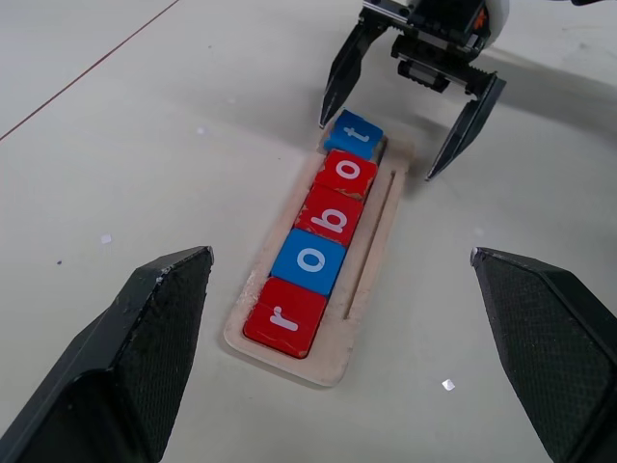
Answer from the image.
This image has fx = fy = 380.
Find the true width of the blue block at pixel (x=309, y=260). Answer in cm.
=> 3.2 centimetres
